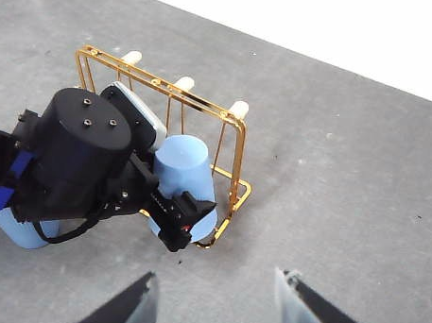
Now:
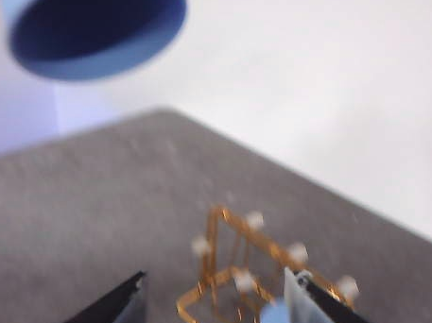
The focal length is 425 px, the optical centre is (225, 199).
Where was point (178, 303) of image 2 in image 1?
hidden
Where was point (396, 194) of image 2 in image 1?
[290, 16]
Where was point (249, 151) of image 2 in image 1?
out of view
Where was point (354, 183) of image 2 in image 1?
[246, 13]
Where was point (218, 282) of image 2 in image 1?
hidden
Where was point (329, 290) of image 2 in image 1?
[220, 114]
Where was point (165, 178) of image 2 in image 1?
[34, 38]
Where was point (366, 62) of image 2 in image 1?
out of view
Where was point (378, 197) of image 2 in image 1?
[273, 24]
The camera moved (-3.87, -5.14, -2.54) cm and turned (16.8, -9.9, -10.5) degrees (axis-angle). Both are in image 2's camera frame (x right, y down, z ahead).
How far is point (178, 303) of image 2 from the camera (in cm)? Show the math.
Same point in image 1: hidden, so can't triangulate
Depth ≈ 64.5 cm
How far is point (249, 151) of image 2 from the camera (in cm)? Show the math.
Same point in image 1: out of view, so can't triangulate
Depth ≈ 103.6 cm
